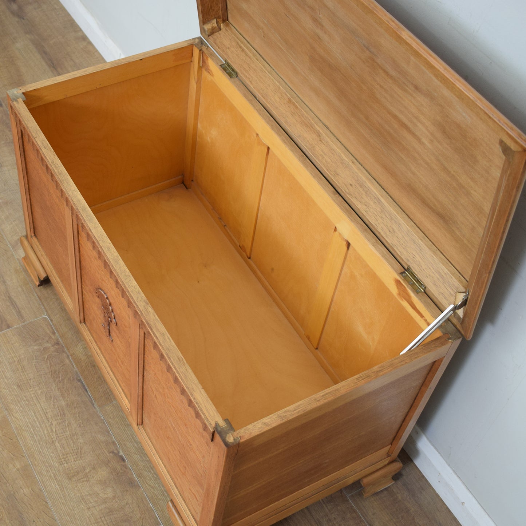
the carved leaf motif depth: 2.0 m
sensor-to-wooden foot at (x=33, y=263) distance: 2.3 m
line length the wooden foot at (x=33, y=263) to the carved leaf motif at (x=106, y=312): 0.4 m
